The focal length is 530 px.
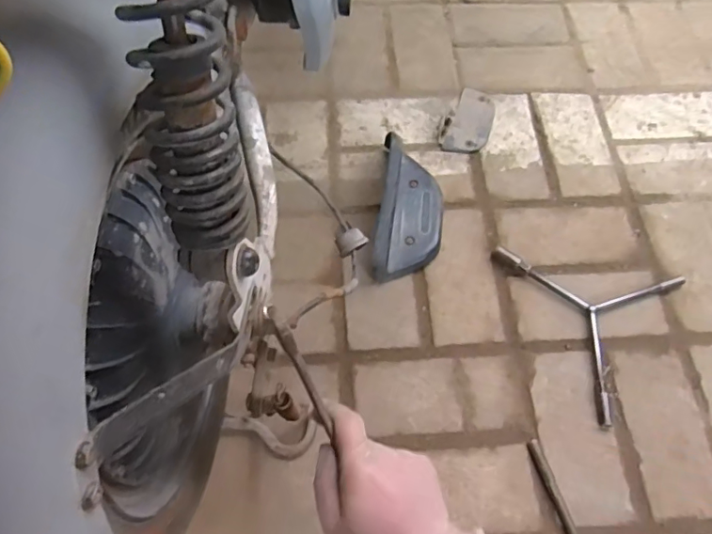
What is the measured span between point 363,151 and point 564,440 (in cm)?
43.8

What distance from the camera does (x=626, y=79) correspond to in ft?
2.627

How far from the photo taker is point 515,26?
843 mm

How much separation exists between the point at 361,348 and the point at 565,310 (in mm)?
247

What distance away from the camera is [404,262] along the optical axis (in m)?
0.643

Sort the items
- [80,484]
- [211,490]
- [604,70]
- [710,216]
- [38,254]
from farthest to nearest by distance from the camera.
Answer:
[604,70] → [710,216] → [211,490] → [80,484] → [38,254]

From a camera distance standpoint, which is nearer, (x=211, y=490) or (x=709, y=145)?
(x=211, y=490)

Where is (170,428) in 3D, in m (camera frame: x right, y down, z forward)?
(-0.131, 0.114, 0.378)

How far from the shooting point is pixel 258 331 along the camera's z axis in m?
0.385

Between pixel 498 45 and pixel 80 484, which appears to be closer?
pixel 80 484

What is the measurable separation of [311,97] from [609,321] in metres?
0.503

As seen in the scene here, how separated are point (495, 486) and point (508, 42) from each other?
2.121ft

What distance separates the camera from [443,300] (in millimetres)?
641

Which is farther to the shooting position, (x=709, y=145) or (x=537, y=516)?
(x=709, y=145)

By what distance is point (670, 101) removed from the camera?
0.784 metres

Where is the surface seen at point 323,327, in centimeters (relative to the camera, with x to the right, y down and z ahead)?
(-3.8, 7.0, 61.5)

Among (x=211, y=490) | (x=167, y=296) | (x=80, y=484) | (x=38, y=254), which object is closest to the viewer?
(x=38, y=254)

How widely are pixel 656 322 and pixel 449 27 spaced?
0.535m

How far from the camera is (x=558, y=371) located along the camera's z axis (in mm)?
603

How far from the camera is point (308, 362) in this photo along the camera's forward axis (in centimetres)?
59.6

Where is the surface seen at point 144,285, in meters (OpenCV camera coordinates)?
(-0.126, 0.011, 0.320)

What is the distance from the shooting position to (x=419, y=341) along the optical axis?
61.8cm

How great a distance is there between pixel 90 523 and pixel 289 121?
609 millimetres
